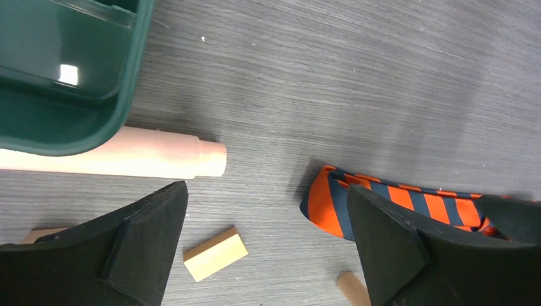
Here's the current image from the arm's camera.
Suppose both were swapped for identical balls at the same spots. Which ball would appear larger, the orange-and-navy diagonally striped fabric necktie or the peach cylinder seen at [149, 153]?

The peach cylinder.

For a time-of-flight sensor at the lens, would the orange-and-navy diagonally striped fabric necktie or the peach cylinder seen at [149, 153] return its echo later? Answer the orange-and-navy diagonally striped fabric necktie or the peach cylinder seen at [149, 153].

The orange-and-navy diagonally striped fabric necktie.

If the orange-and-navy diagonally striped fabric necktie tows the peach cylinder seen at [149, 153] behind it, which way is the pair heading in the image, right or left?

Right.

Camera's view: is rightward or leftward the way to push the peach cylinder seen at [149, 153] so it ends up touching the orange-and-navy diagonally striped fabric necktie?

Rightward.

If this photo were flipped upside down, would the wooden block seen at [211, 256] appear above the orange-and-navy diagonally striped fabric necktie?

Yes.

